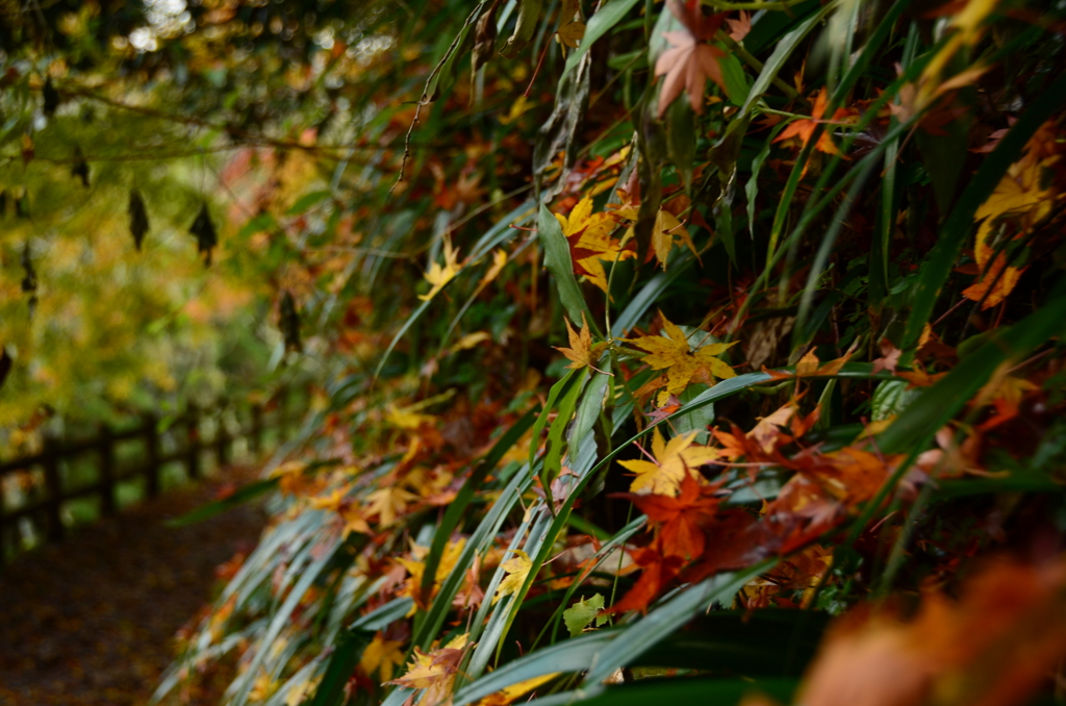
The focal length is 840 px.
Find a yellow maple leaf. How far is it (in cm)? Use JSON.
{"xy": [683, 359], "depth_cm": 46.3}
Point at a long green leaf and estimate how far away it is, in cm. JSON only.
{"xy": [562, 268], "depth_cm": 48.0}
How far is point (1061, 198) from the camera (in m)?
0.388
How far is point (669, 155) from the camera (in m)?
0.370
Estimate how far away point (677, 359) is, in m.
0.463
